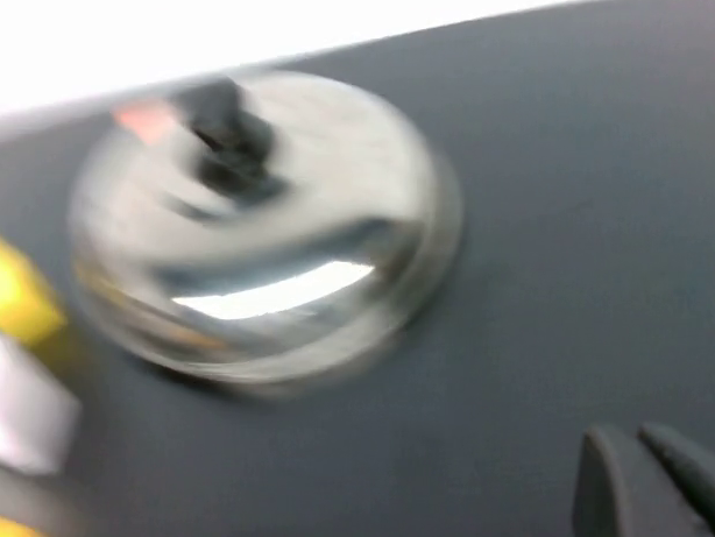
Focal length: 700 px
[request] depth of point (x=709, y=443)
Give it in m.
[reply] 0.236
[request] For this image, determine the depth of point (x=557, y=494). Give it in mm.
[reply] 233
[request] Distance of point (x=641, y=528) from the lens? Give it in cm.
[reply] 8.1
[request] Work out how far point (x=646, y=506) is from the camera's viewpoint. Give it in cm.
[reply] 8.6
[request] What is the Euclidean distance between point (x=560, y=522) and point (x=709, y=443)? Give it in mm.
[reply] 57
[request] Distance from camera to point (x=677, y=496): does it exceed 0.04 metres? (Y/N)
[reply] Y
